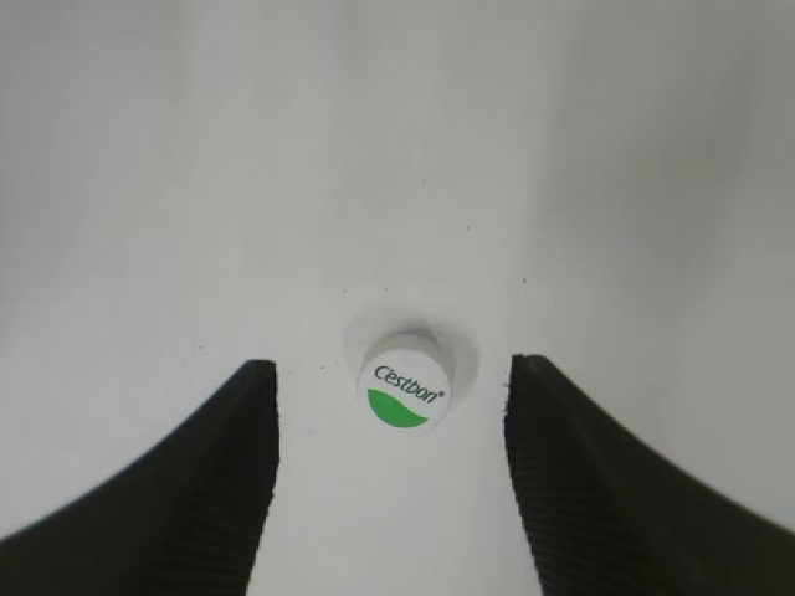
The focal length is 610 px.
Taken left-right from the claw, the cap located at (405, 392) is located 0.3 centimetres right.
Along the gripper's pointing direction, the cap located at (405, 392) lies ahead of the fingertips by 2.9 centimetres.
